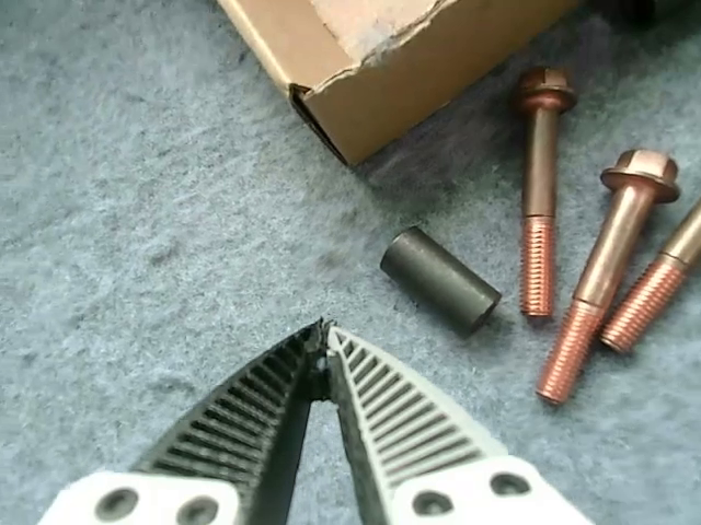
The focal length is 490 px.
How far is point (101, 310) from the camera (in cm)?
19.2
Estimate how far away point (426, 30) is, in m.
0.127
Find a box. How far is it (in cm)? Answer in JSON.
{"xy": [356, 93], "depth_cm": 13.6}
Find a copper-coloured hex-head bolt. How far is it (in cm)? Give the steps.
Location: (543, 95)
Edge pixels: (545, 68), (545, 316)
Apparent span = 316 - 68 = 248 px
Actual span ≈ 7.4 cm
Distance = focal length × actual span / apparent span = 490 × 7.4 / 248 = 14.6 cm
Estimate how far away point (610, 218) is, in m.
0.139
